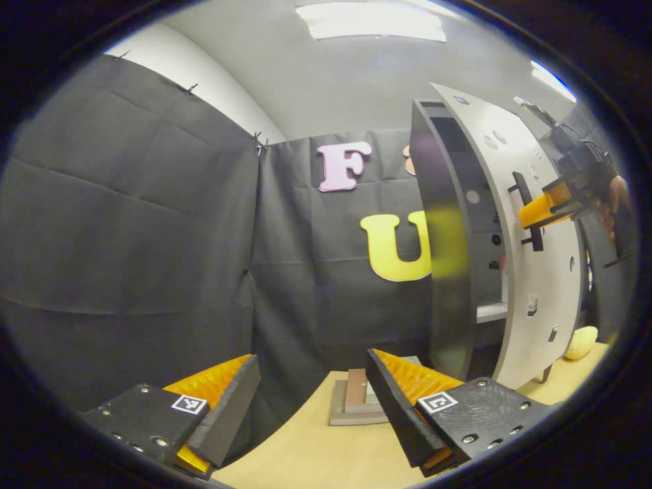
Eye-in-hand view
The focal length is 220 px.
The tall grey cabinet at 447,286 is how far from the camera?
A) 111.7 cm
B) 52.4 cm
B
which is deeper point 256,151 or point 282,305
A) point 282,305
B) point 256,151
B
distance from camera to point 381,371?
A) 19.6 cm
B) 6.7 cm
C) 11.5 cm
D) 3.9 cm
C
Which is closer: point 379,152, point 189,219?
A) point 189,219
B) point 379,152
A
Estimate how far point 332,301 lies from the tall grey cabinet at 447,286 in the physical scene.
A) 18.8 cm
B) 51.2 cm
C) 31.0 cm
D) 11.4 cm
B
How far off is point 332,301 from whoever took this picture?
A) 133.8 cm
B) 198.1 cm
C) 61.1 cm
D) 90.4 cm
D
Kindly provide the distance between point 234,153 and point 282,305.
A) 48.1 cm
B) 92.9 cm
B
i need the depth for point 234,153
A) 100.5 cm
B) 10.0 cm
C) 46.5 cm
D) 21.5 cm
A
